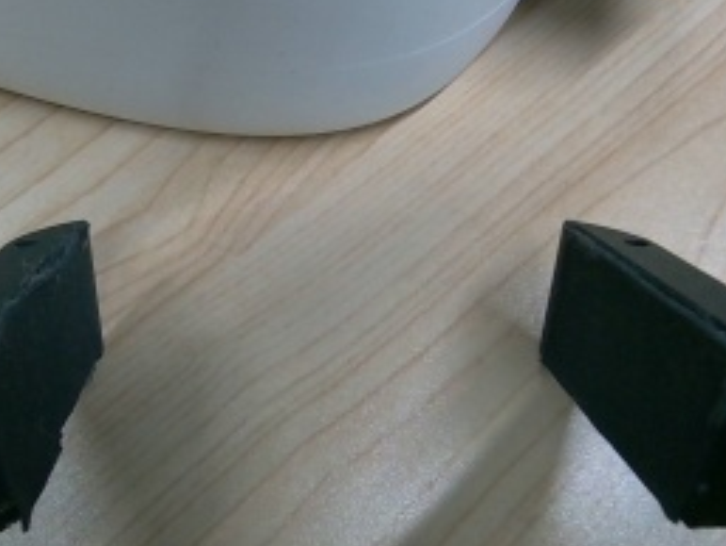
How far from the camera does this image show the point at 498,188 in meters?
0.123

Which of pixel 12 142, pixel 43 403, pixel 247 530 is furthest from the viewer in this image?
pixel 12 142

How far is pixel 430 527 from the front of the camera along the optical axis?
3.73 inches

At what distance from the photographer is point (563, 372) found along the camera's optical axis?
102 mm

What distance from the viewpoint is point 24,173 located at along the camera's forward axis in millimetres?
110

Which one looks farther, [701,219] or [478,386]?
[701,219]

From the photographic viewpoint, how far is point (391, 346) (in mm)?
106

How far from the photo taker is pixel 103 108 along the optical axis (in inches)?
4.42

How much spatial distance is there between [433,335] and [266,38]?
56 mm

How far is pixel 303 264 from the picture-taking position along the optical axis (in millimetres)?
110

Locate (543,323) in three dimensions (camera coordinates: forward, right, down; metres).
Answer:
(0.112, 0.031, 0.009)

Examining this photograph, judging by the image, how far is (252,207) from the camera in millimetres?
114

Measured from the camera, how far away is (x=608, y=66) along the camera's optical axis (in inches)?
5.54

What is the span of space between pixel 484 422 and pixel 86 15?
0.301 feet

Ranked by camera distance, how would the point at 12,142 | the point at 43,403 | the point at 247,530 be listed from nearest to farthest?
the point at 43,403
the point at 247,530
the point at 12,142

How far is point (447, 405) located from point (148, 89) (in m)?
0.075

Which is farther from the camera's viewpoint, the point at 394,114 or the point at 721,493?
the point at 394,114

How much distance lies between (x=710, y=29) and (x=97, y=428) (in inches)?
6.09

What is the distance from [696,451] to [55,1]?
0.106 metres

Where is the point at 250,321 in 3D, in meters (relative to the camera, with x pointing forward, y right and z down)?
(0.104, -0.020, 0.008)

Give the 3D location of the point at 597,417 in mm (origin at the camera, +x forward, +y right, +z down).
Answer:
(84, 30, 19)

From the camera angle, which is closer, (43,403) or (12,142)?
(43,403)

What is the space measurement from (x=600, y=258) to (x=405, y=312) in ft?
0.119
